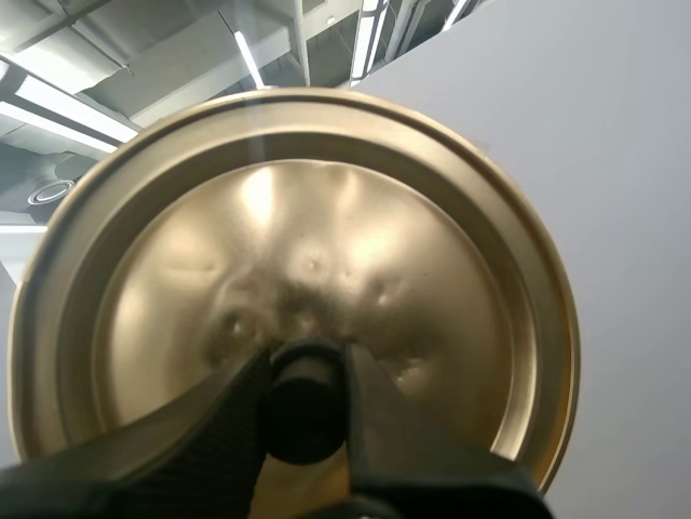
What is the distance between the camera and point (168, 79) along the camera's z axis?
2683mm

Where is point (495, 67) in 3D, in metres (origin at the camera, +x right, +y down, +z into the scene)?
(0.143, -0.183, 0.414)

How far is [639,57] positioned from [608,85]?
0.127 ft

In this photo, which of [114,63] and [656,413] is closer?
[656,413]

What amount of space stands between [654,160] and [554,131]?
89mm

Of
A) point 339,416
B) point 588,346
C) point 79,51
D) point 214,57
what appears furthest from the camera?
point 214,57

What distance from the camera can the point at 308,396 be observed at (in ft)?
0.350

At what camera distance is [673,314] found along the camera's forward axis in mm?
393

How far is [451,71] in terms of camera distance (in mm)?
417

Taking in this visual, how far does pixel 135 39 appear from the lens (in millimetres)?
2262

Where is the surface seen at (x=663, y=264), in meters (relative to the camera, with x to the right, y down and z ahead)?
(0.288, 0.010, 0.384)

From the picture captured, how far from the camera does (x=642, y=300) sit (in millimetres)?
387

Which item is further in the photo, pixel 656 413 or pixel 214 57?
pixel 214 57

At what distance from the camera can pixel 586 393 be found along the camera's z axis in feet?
1.284

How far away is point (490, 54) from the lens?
413 mm

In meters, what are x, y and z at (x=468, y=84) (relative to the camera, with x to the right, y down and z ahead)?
(0.117, -0.167, 0.417)

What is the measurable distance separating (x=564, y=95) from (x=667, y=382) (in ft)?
0.959

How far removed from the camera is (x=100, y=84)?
97.67 inches

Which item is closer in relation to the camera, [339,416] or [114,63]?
[339,416]

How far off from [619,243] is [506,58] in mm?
206

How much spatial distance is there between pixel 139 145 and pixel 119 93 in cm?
298.2

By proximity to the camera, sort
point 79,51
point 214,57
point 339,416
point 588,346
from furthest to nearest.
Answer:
point 214,57 → point 79,51 → point 588,346 → point 339,416

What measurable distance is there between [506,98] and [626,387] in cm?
30.0
